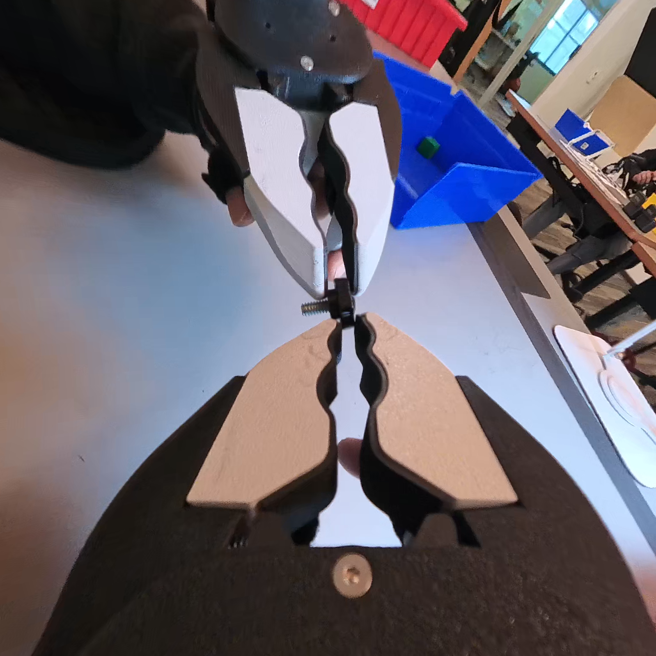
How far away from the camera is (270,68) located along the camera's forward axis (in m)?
0.15

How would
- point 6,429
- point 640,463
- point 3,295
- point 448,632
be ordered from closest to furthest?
point 448,632 → point 6,429 → point 3,295 → point 640,463

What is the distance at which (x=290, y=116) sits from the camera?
151 millimetres

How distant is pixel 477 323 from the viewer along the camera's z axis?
38.0cm

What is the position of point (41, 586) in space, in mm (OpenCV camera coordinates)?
(-111, 101, 134)

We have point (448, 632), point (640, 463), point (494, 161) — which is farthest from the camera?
point (494, 161)

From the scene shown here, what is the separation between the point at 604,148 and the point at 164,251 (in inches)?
90.34

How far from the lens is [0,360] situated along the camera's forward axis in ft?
0.56

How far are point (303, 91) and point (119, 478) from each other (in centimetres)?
20.4

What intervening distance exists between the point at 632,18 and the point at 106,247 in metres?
5.85

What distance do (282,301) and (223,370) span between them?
79 mm

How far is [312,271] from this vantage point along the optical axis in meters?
0.14

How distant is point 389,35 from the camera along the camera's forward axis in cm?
73.5

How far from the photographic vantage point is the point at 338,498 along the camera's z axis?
19.9 cm

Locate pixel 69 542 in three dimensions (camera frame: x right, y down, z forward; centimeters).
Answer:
(-10.8, 9.1, 14.4)

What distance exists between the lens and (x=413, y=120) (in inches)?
21.92

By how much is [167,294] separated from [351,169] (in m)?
0.15

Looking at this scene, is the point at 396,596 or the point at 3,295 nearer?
the point at 396,596

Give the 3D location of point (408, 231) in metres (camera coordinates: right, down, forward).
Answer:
(0.106, -0.125, 0.430)

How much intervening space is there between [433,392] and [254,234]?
253 millimetres

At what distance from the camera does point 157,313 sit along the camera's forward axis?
8.67 inches

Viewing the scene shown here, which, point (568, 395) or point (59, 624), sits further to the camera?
point (568, 395)

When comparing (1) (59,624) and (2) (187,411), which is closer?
(1) (59,624)
